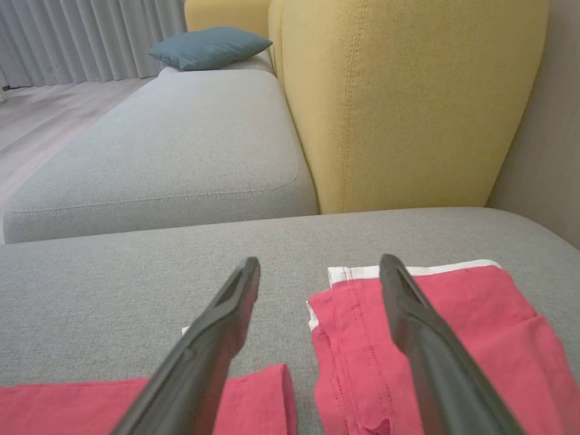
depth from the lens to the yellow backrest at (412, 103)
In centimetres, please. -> The depth is 40.5 cm.
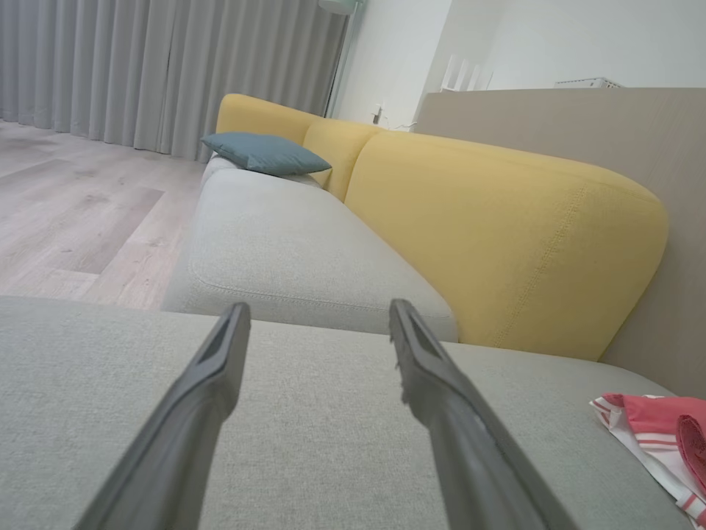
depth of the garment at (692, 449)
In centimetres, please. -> The depth is 33.9 cm.
